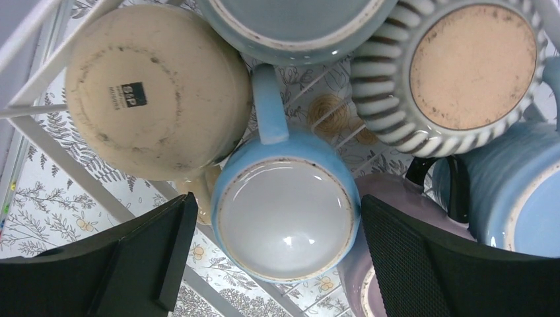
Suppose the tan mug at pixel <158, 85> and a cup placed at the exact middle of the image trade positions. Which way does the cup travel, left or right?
Left.

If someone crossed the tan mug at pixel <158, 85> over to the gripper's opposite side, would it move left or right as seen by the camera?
Right.

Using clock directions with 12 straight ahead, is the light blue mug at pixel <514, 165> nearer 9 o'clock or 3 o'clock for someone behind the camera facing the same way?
3 o'clock.

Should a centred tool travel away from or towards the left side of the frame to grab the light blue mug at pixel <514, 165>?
Away from.

